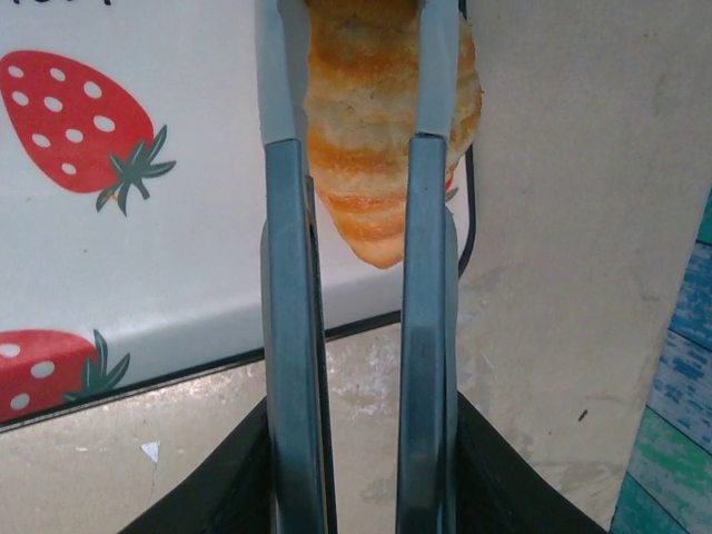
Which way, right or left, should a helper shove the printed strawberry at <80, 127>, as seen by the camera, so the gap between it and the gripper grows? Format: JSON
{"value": "left"}
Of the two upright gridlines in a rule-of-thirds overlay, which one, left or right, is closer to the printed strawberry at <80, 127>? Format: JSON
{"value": "left"}
